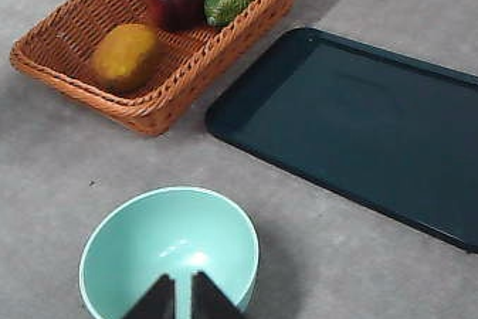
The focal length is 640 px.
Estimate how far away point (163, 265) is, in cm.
46.4
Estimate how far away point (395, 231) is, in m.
0.462
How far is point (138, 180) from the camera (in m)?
0.547
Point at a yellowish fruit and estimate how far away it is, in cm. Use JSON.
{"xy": [124, 57], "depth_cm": 56.7}
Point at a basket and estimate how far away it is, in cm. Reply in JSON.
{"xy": [71, 57], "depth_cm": 65.4}
